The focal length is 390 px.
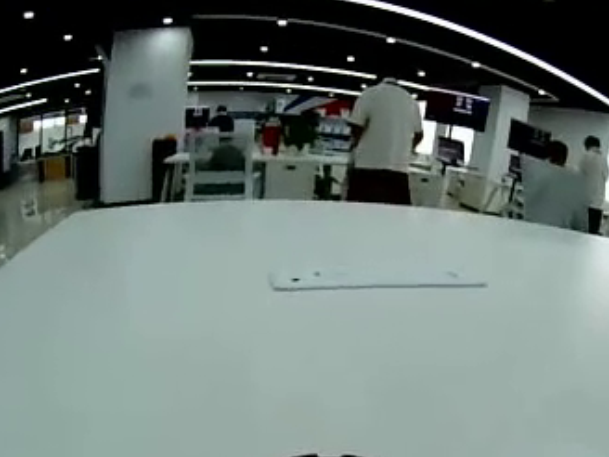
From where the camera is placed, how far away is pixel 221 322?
35.6 cm

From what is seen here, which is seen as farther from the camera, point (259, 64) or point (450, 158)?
point (259, 64)

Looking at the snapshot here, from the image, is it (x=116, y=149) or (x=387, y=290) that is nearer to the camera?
(x=387, y=290)

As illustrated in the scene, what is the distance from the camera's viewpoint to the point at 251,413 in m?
0.234

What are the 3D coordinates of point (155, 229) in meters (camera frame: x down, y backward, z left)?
(-0.011, -0.691, 0.274)

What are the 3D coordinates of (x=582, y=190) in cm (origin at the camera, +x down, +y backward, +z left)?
(-26.7, -156.5, -129.9)

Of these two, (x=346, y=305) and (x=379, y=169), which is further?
(x=379, y=169)

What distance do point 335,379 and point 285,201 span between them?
74.6 cm

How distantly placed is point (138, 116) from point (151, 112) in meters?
0.182

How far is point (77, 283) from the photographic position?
0.440 meters

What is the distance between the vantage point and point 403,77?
613.8 cm

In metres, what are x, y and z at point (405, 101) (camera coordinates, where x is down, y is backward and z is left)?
(-0.934, -2.657, -0.664)

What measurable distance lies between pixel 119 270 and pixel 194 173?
2.587 meters

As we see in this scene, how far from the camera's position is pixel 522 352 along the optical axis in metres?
0.325

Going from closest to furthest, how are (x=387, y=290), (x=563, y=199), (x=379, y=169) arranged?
(x=387, y=290), (x=563, y=199), (x=379, y=169)

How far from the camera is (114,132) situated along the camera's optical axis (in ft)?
15.778

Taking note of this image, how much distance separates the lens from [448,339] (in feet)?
1.131

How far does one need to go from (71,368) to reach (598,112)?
22.682 ft

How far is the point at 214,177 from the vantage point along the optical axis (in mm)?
2949

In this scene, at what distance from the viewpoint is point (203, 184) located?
294.6cm

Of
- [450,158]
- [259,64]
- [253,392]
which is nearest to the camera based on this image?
[253,392]

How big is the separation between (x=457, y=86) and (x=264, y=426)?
6.964 m

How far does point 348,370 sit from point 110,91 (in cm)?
558.8
